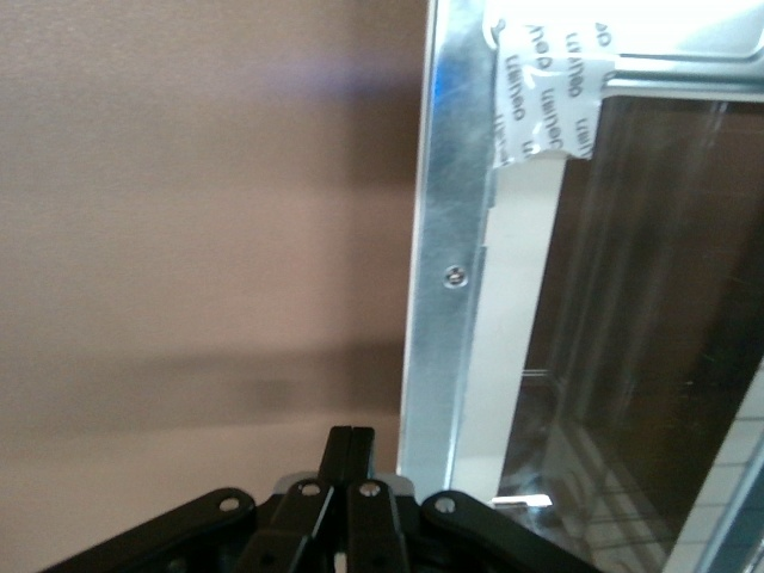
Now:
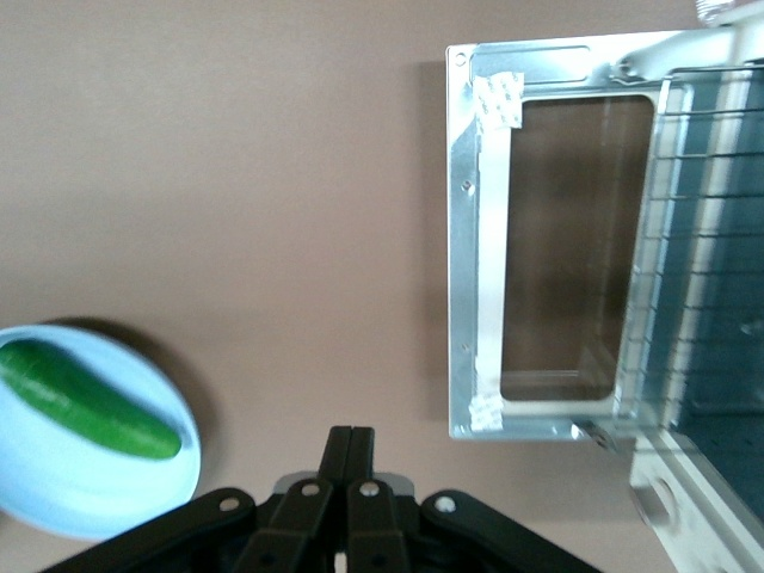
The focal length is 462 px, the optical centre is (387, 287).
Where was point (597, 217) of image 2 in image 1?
[659, 313]
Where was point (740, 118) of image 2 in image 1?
out of view
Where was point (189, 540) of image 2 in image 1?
on the gripper
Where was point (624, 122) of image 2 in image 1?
[742, 151]
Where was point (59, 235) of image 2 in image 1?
out of view
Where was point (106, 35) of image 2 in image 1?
out of view
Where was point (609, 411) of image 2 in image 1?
out of view
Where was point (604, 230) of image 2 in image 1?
[665, 333]
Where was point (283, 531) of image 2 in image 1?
on the gripper
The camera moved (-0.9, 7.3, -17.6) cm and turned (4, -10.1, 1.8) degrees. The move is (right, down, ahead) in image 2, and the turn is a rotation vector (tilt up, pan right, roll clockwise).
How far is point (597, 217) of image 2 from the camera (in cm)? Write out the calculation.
In image 1: (659, 313)
Lens distortion: small
With the camera's turn undone = (659, 313) rotated by (-4, 10.1, -1.8) degrees = (786, 340)
Disparity in x = 786 - 597 = 189 px
Pixels from centre = 786 - 387 = 399 px
Depth = (focal length · move right - pixels from centre · move ahead) / disparity = (462 · (-0.9) - 399 · (-17.6)) / 189 = (-415.8 - (-7022.4)) / 189 = 6606.6 / 189 = 35.0 cm
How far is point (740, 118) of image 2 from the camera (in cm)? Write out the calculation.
In image 1: out of view, so can't triangulate
Estimated depth ≈ 27.4 cm
